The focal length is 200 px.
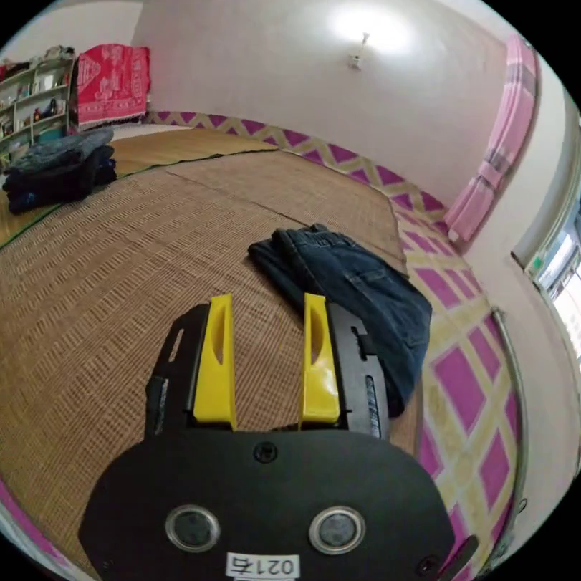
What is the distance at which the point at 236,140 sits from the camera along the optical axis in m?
1.322

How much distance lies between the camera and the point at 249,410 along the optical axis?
0.643ft

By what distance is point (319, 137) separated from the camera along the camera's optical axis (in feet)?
4.801

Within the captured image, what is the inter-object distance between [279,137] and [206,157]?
1.109 m

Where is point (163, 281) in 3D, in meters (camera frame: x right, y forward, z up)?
(-0.196, 0.275, 0.015)

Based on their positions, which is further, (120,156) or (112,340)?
(120,156)

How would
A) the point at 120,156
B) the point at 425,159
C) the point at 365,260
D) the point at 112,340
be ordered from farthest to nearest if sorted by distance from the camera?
the point at 425,159
the point at 120,156
the point at 365,260
the point at 112,340

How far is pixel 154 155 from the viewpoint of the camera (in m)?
0.684

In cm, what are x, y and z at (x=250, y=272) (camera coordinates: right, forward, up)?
(-7.0, 34.9, 3.2)

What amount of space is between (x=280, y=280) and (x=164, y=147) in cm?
112.2

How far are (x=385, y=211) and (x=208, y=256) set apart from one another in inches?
42.20

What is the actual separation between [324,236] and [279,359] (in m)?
0.278

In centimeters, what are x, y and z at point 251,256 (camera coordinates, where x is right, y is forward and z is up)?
(-7.5, 38.1, 6.6)

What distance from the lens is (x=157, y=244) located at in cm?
32.3

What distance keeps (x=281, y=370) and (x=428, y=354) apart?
325 millimetres

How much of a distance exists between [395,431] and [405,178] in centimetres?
187.1

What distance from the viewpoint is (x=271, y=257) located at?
0.361 m

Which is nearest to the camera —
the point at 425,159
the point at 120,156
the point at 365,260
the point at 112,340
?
the point at 112,340

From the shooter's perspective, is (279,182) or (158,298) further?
(279,182)

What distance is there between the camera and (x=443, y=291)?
61.7 centimetres

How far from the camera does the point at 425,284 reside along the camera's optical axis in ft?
1.950

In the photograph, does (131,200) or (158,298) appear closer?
(158,298)

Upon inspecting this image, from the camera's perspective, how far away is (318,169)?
1.312 metres
